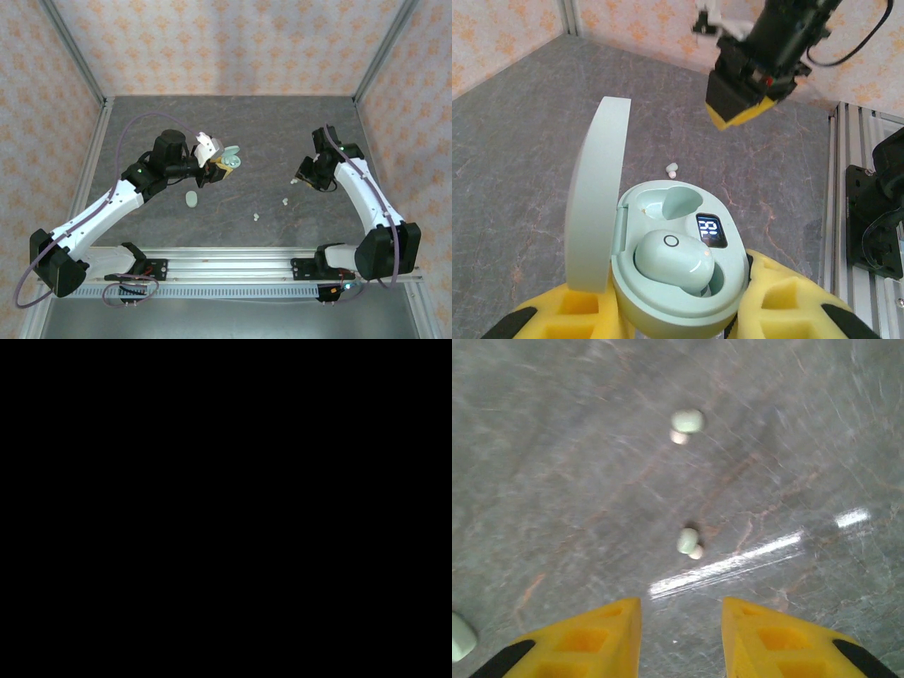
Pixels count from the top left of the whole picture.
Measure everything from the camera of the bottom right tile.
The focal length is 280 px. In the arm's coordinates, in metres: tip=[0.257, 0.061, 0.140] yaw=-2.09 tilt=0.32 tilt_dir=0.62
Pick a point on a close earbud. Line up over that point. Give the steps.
Close earbud: at (686, 541)
Spot straight below the gripper: (730, 501)
Error right in the image ~ -0.031 m
Error up in the image ~ -0.032 m
Image right, in the arm's axes = (cos(yaw), sin(yaw)) = (cos(-2.09), sin(-2.09)) = (-0.496, -0.868)
Image up, in the arm's axes = (-sin(yaw), cos(yaw)) = (0.868, -0.496)
Move = error right * image right + error up * image up = -0.031 * (-0.496, -0.868) + (-0.032) * (0.868, -0.496) = (-0.012, 0.043) m
New position = tip + move = (0.257, 0.061) + (-0.012, 0.043) = (0.245, 0.104) m
Length of the move = sqrt((-0.012)**2 + 0.043**2) = 0.045 m
Lined up to begin with (within 0.02 m)? 0.045 >= 0.02, so no
